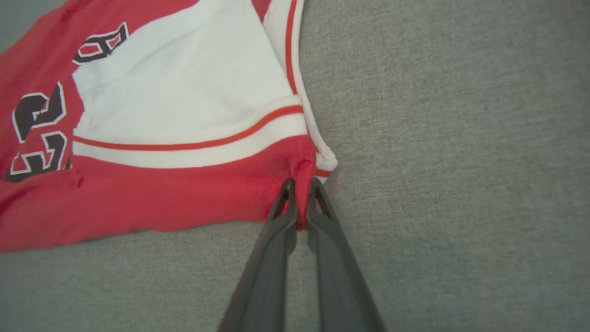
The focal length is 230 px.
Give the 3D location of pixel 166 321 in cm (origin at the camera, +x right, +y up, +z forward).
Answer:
(-7.6, -9.2, 13.2)

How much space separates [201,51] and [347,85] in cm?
9.7

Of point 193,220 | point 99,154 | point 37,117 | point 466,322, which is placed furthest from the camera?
point 37,117

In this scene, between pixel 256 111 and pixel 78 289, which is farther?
pixel 78 289

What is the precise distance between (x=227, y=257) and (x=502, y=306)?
0.13 meters

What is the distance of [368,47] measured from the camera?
126mm

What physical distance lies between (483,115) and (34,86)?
13.51 inches

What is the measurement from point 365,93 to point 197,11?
5.08 inches

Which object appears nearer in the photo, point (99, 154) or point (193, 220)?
point (193, 220)

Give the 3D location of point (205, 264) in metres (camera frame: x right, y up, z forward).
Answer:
(-0.051, -0.056, 0.128)

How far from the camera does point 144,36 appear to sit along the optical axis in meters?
0.16

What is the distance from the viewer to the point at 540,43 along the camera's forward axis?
10.4 cm

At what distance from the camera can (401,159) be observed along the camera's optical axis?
11.0 cm

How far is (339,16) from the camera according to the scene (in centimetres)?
13.5

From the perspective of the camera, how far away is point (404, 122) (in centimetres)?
11.3

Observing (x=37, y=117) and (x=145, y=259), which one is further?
(x=37, y=117)

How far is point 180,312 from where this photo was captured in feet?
0.43

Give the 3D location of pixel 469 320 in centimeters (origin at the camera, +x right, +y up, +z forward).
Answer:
(7.4, -6.5, 9.5)

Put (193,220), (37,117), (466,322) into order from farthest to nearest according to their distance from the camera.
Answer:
(37,117)
(193,220)
(466,322)

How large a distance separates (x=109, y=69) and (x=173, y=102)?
7.3 centimetres

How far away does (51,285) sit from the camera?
0.16m

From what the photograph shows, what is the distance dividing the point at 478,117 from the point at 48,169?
28.7 cm

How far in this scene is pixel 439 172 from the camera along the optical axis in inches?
4.14
